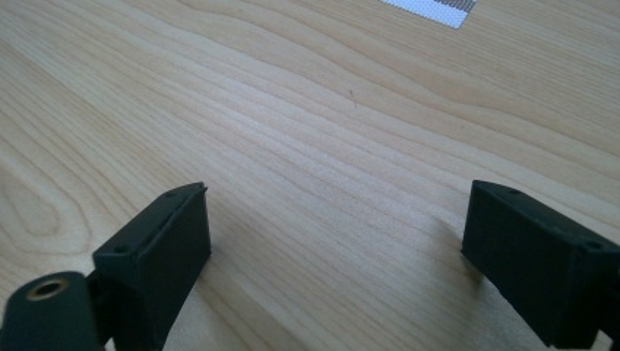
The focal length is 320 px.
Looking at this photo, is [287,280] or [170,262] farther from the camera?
[287,280]

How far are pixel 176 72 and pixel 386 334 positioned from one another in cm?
12.9

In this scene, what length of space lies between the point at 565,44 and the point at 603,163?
0.209ft

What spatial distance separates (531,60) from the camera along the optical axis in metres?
0.140

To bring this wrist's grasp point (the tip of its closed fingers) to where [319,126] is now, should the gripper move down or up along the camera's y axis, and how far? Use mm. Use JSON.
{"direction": "up", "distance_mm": 28}

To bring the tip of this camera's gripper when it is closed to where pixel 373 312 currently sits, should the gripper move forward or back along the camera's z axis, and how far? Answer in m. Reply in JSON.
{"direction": "back", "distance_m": 0.019}

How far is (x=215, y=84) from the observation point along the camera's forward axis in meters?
0.134

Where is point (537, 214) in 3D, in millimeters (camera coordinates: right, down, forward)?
(49, 8, 67)

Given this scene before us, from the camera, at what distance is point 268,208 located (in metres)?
0.108

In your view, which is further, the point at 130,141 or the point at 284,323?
the point at 130,141

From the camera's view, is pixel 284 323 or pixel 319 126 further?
pixel 319 126

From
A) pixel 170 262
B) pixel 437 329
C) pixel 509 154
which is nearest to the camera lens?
pixel 170 262

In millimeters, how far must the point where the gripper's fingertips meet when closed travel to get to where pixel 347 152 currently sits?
19

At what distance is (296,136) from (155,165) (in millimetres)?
53

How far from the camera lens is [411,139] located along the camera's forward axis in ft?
0.396

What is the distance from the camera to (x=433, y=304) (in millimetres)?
94

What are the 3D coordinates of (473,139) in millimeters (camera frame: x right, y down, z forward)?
(63, -14, 121)

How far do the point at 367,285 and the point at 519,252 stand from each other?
0.043m

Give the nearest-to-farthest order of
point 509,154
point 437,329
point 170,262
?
point 170,262 → point 437,329 → point 509,154

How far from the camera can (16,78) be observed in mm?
135

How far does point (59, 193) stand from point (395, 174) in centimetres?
11.9

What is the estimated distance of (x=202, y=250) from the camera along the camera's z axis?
0.298 ft

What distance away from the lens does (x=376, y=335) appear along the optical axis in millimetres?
90

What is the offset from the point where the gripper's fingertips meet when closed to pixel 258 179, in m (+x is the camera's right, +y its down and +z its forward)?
(-0.027, -0.007, 0.001)

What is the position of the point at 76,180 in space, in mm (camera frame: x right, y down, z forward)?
(-83, 2, 113)

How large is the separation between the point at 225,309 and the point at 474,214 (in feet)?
0.245

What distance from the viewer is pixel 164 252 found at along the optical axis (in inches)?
2.46
